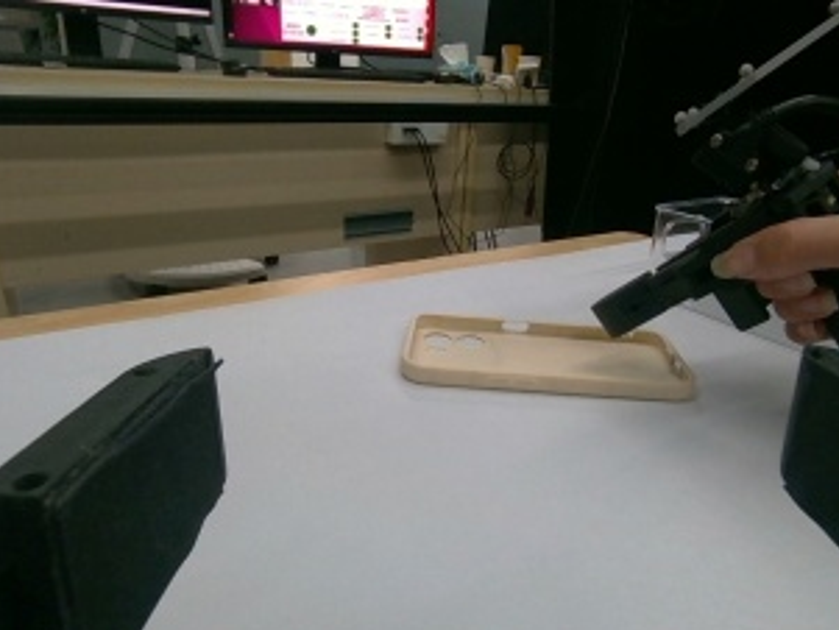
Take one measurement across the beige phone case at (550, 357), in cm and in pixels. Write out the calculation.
Real size ≈ 17.3 cm
Edges: (406, 347), (689, 368)
Size in the image = √((689 − 406)² + (368 − 347)²) = 284 px
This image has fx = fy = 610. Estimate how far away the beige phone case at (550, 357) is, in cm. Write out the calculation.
Distance from the camera = focal length × real size ÷ size in the image = 610 × 17.3 ÷ 284 = 37.2 cm
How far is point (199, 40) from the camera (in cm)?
167.5
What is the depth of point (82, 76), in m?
1.15
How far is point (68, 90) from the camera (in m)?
1.13
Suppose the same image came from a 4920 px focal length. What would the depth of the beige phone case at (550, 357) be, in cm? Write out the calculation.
Distance from the camera = focal length × real size ÷ size in the image = 4920 × 17.3 ÷ 284 = 299.7 cm
